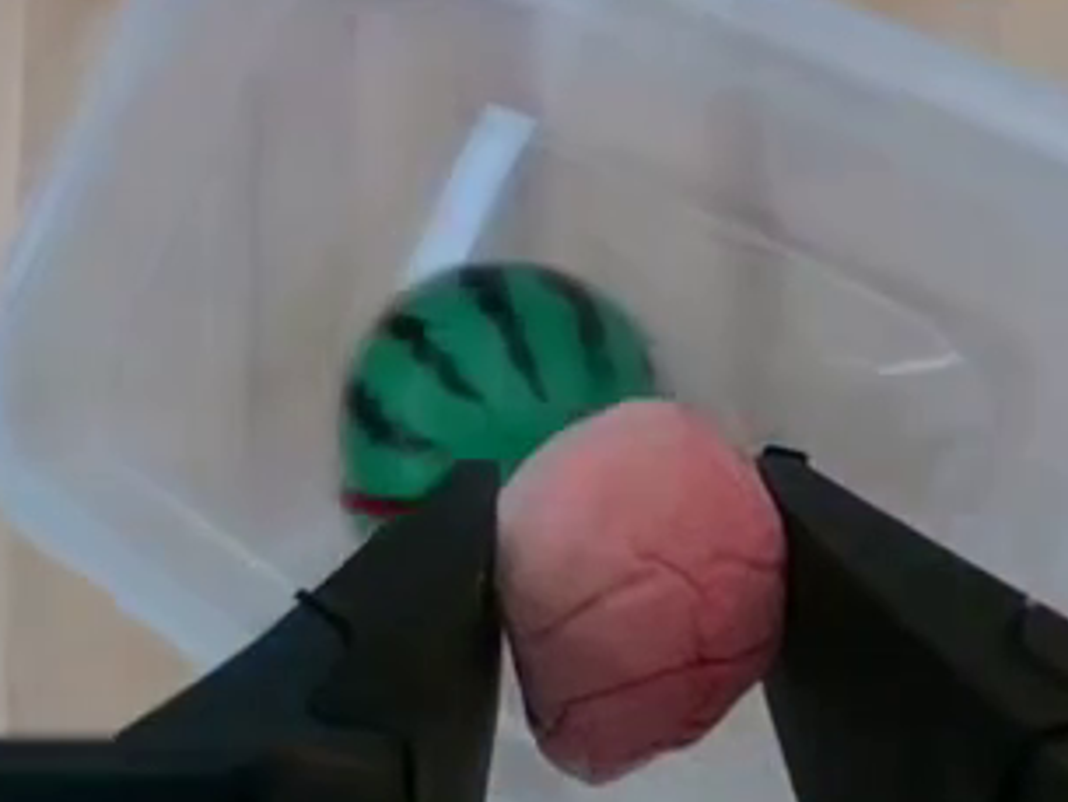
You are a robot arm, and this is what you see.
Operator: A list sorted from nearest to farthest from the camera puts the green striped watermelon before the pink ball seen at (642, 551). Is that order wrong or correct?
1: correct 2: wrong
Robot: 2
Operator: If the image were displayed upside down on a monitor, which of the pink ball or the green striped watermelon would a viewer see further down the screen?
1: the pink ball 2: the green striped watermelon
Robot: 2
Operator: Someone ordered these by distance from the lens, farthest first: the pink ball, then the green striped watermelon. Is that correct or wrong?
1: correct 2: wrong
Robot: 2
